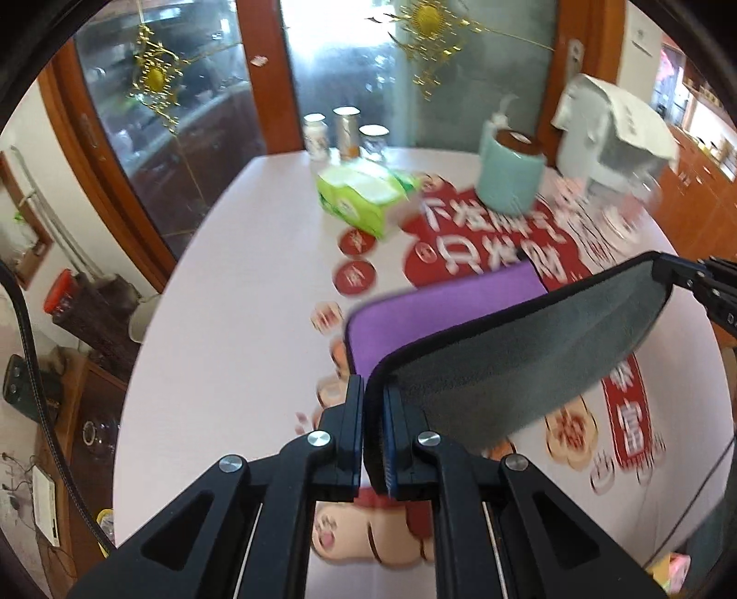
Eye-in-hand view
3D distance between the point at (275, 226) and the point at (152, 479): 420mm
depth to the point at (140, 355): 316mm
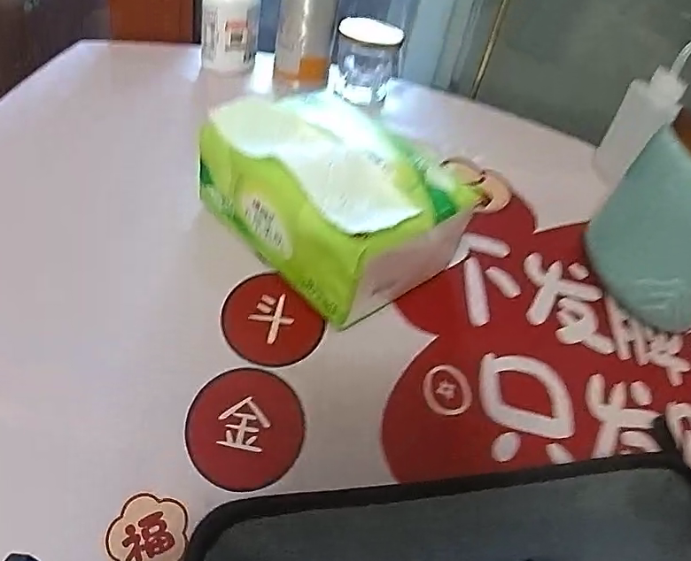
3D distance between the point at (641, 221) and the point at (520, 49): 294mm
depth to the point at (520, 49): 536mm
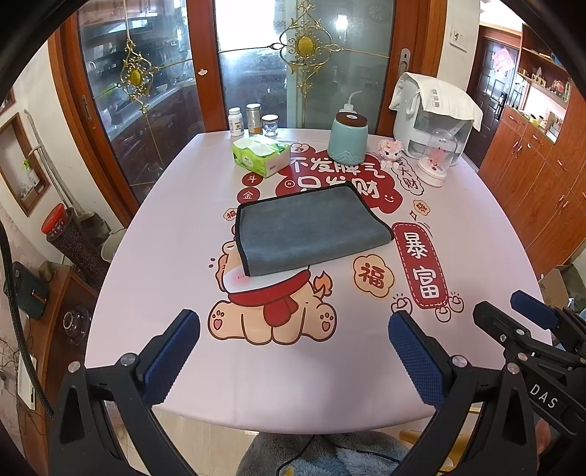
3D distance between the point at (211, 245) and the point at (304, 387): 317mm
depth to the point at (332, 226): 451mm
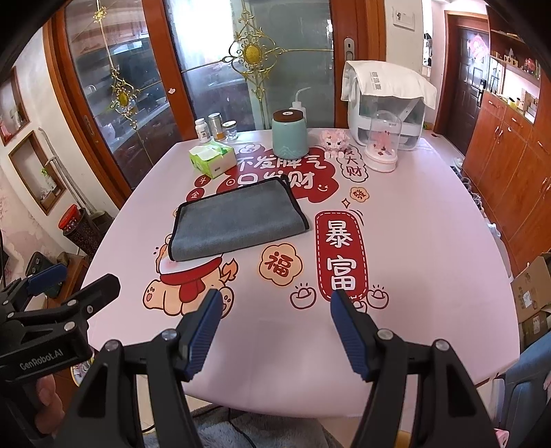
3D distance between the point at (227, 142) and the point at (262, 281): 613mm
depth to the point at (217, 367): 284mm
